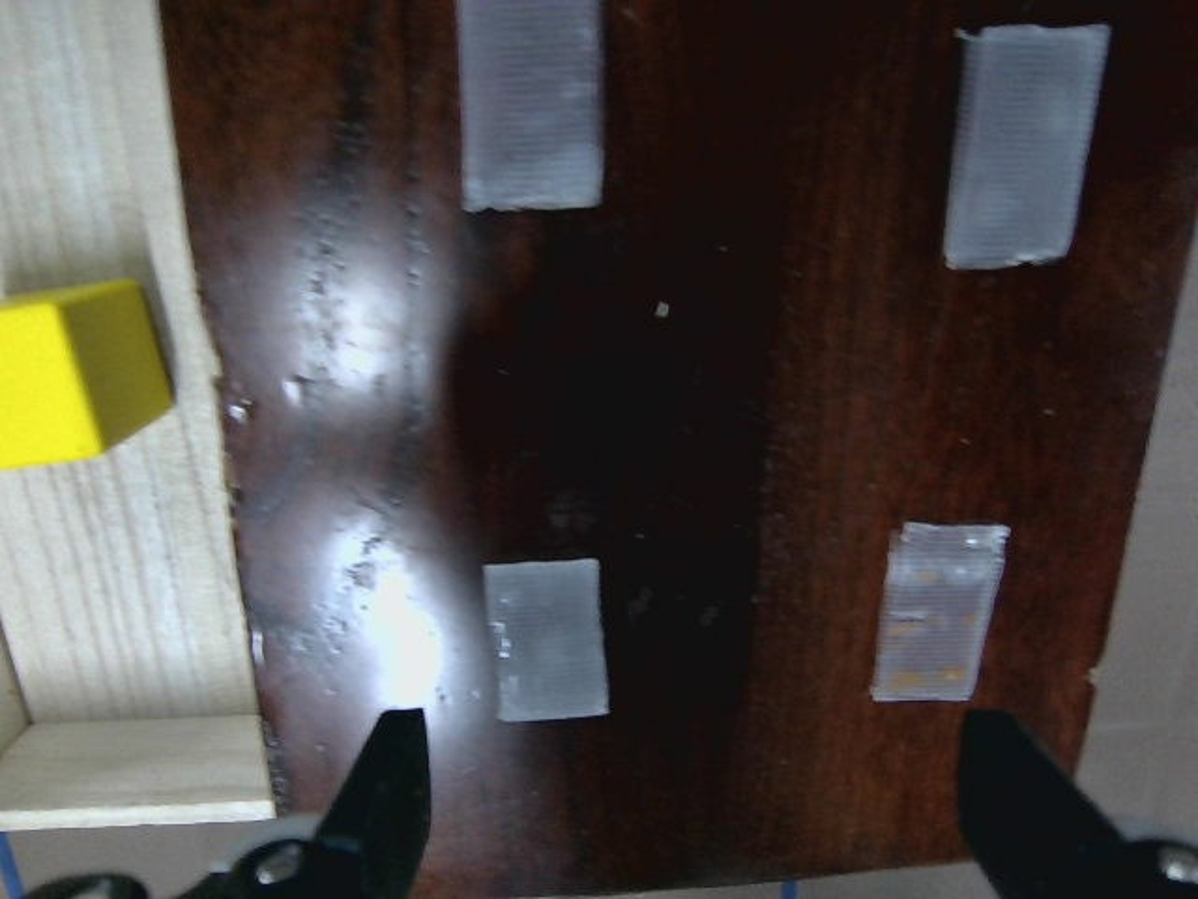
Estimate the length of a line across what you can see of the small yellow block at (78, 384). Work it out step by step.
True size ≈ 4.9 cm
Endpoints: (65, 290), (89, 455)
Apparent size = √((89 − 65)² + (455 − 290)²) = 167 px
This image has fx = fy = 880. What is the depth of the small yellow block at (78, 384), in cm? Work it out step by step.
Distance = focal length × true size ÷ apparent size = 880 × 4.9 ÷ 167 = 25.8 cm
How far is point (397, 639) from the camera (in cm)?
24.4
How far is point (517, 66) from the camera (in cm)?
19.8
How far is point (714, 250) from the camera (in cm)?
21.6
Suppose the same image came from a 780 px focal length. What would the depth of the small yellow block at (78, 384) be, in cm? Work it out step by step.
Distance = focal length × true size ÷ apparent size = 780 × 4.9 ÷ 167 = 22.9 cm
